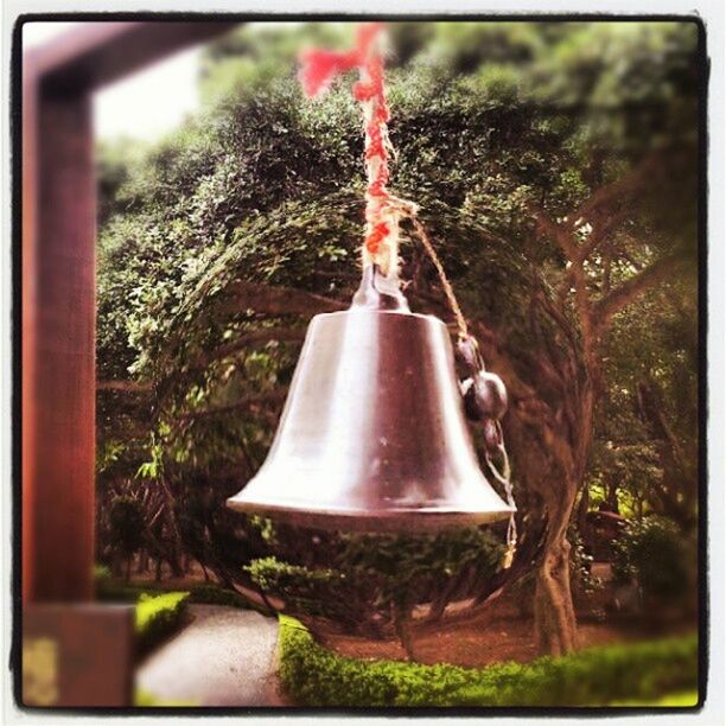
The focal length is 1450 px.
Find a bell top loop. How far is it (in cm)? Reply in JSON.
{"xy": [380, 292], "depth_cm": 108.4}
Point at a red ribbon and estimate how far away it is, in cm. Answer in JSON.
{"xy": [364, 94], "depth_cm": 119.0}
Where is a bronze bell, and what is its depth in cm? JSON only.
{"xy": [374, 427], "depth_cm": 106.1}
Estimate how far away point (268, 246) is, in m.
1.18
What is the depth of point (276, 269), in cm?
117.4
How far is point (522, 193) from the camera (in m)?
1.24
